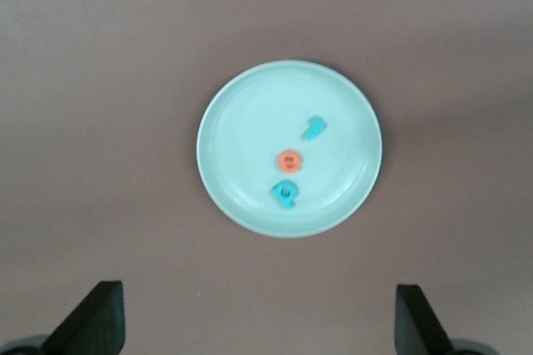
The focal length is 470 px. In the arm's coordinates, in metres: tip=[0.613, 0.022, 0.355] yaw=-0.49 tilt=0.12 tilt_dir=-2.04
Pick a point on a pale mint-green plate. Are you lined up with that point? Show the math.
Pale mint-green plate: at (282, 105)
Where the gripper would land: (280, 103)
Error right in the image ≈ 0.002 m
Error up in the image ≈ -0.002 m
Image right, in the arm's axes = (cos(yaw), sin(yaw)) = (cos(-0.49), sin(-0.49)) = (0.882, -0.471)
Image up, in the arm's axes = (-sin(yaw), cos(yaw)) = (0.471, 0.882)
Move = error right * image right + error up * image up = 0.002 * (0.882, -0.471) + (-0.002) * (0.471, 0.882) = (0.001, -0.003) m
Goal = tip + move = (0.613, 0.022) + (0.001, -0.003) = (0.614, 0.019) m
Length of the move = sqrt(0.001^2 + (-0.003)^2) = 0.003 m
Lined up (within 0.02 m)? 0.003 < 0.02, so yes
